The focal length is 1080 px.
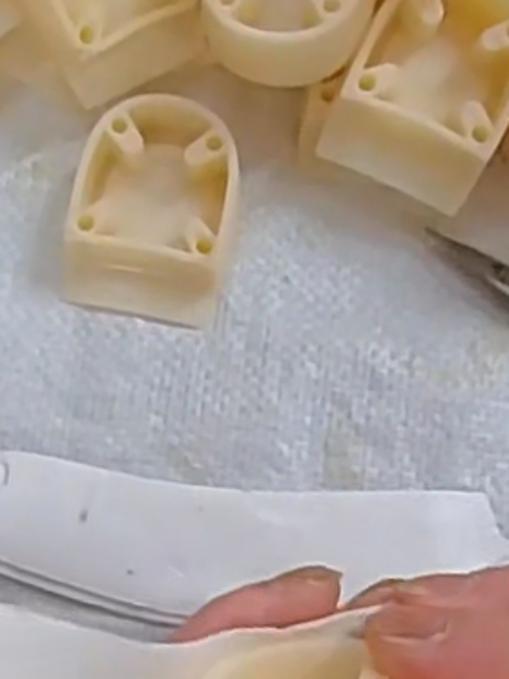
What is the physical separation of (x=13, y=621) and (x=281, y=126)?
0.210 m

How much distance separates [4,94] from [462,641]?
232 mm

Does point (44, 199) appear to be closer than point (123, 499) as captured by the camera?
No

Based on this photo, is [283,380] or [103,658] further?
[283,380]

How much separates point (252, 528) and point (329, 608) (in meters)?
0.113

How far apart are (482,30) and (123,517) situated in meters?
0.167

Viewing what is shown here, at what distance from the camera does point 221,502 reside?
289 mm

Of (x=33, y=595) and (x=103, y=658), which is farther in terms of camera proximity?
(x=33, y=595)

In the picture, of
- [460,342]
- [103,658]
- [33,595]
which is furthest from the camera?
[460,342]

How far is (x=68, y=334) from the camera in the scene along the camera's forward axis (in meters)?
0.306

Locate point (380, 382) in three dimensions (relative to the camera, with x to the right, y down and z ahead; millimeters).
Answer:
(35, 12, 305)

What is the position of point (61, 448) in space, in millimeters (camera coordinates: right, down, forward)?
(-53, 30, 294)

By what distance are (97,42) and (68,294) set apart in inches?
2.82

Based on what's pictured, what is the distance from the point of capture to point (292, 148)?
1.084 ft

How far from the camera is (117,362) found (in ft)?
0.997

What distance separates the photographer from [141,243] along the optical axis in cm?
30.2

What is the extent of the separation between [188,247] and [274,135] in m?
0.053

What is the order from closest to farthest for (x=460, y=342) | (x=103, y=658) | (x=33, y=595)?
(x=103, y=658)
(x=33, y=595)
(x=460, y=342)

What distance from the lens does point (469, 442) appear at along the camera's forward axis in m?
0.303

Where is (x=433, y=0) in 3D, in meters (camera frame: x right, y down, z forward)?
(0.049, -0.093, 0.301)

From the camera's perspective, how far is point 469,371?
307mm

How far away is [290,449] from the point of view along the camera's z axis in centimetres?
29.9

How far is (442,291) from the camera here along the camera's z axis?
1.042ft
